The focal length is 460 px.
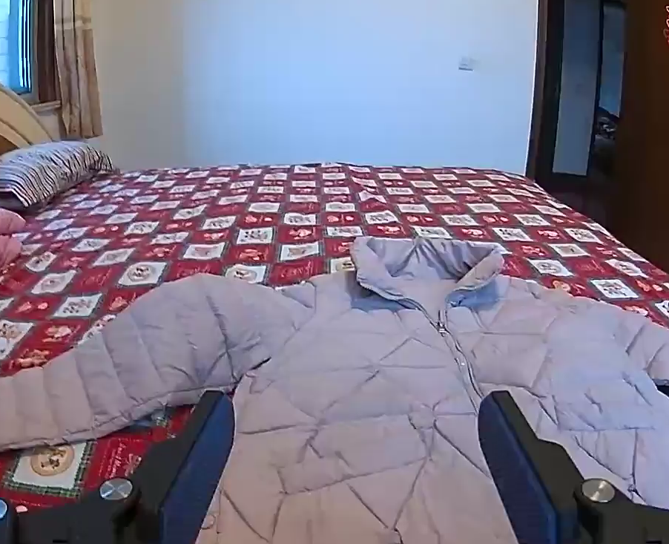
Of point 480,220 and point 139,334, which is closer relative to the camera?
point 139,334

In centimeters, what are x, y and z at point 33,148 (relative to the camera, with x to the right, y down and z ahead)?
(-105.3, -43.0, 130.1)

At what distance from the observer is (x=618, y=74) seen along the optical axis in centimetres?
364.7

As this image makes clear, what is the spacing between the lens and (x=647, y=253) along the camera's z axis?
8.036 feet

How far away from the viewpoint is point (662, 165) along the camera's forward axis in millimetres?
2213

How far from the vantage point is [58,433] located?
0.392 m

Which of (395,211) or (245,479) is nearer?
(245,479)

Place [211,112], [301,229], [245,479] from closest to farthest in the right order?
[245,479], [301,229], [211,112]

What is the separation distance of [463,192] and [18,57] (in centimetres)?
199.4

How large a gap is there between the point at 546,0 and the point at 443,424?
2694 mm

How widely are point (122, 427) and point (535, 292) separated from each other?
608 mm

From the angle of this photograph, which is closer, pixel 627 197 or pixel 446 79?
pixel 446 79

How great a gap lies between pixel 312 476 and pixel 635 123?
3108mm

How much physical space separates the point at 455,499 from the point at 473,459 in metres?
0.046

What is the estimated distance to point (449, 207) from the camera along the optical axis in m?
1.169

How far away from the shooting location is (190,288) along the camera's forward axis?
546 millimetres

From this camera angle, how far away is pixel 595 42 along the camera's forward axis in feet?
11.731

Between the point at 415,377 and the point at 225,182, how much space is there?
3.744 feet

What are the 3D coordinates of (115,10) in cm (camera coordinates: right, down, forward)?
(-119.7, -141.2, 197.3)

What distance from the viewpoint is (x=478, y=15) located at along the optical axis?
217.4 cm

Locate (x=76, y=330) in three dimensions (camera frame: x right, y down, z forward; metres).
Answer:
(-0.385, 0.085, 0.602)

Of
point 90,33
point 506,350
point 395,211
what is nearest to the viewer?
point 506,350

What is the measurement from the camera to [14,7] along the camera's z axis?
1449 millimetres
